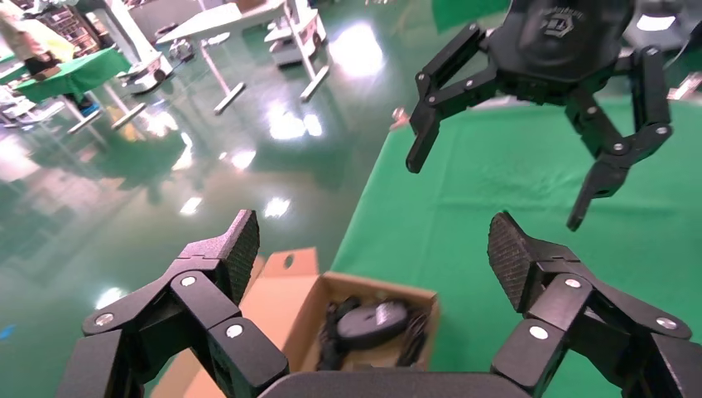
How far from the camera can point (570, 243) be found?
1.633 feet

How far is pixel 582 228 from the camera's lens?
1.668 feet

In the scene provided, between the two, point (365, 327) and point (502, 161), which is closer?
point (365, 327)

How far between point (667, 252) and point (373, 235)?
15.64 inches

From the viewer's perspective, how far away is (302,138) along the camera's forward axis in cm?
223.7

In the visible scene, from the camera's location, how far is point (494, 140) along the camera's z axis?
0.694m

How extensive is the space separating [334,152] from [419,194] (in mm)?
1424

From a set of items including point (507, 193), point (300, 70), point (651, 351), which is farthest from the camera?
point (300, 70)

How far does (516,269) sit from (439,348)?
0.368 metres

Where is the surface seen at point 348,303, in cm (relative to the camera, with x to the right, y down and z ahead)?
(-0.6, 14.0, 50.4)

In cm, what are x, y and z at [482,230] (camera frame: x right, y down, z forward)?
(20.2, 4.2, 55.9)

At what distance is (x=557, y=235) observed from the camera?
512 millimetres

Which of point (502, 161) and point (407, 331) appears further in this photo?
point (502, 161)

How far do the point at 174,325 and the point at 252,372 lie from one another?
3.9 centimetres

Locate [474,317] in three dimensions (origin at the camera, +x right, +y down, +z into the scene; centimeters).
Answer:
(16.1, 14.9, 47.0)

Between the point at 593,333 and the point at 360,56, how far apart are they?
3.032 m

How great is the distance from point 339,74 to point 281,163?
41.70 inches

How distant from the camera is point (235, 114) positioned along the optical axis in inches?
110.37

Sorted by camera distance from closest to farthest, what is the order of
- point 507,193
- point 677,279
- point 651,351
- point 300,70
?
point 651,351, point 677,279, point 507,193, point 300,70

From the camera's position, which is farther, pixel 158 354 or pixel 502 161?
pixel 502 161

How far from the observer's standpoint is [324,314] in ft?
1.735

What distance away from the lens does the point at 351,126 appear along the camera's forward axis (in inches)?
85.58

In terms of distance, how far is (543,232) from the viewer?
522mm
